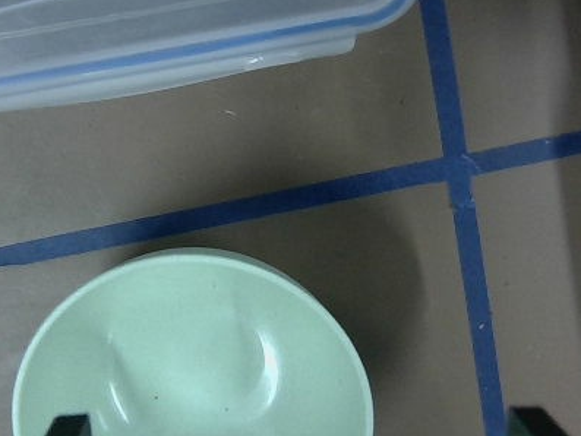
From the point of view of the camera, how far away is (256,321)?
301 mm

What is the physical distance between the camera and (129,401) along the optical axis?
309 mm

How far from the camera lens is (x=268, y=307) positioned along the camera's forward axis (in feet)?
0.962

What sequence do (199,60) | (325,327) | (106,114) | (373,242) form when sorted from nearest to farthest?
(199,60)
(325,327)
(106,114)
(373,242)

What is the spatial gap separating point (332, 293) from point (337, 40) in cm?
13.4

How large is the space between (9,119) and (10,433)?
149mm

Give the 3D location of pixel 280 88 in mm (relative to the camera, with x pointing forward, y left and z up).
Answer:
(282, 4, 54)

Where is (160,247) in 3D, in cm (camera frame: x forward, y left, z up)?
(29.8, 5.7, -1.3)

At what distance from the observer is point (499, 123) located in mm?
291

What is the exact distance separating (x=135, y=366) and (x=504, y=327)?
16.6cm

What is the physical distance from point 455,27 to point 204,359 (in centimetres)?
17.9

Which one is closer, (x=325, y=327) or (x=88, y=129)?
(x=325, y=327)

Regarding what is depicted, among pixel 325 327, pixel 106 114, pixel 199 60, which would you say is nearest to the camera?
pixel 199 60

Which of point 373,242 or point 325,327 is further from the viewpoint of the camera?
point 373,242

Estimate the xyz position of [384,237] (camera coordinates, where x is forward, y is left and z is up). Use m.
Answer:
(0.301, -0.041, -0.008)

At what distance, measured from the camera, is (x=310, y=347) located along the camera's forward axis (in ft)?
0.933

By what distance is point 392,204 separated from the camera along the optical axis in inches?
11.72

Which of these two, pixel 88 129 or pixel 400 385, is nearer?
pixel 88 129

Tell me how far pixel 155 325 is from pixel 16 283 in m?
0.065

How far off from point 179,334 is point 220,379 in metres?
0.028

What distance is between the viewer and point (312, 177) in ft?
0.961

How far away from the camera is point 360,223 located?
29.9 centimetres

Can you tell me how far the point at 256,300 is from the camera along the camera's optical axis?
0.294m
